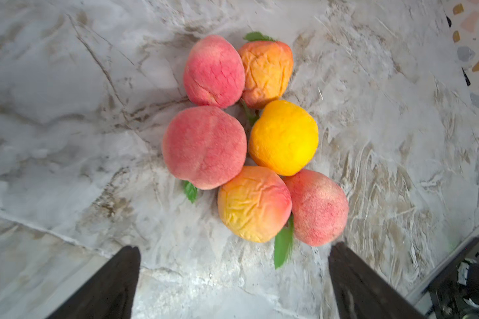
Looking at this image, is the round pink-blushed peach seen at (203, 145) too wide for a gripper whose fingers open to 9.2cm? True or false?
false
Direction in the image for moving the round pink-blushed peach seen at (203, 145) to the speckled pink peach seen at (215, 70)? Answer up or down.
up
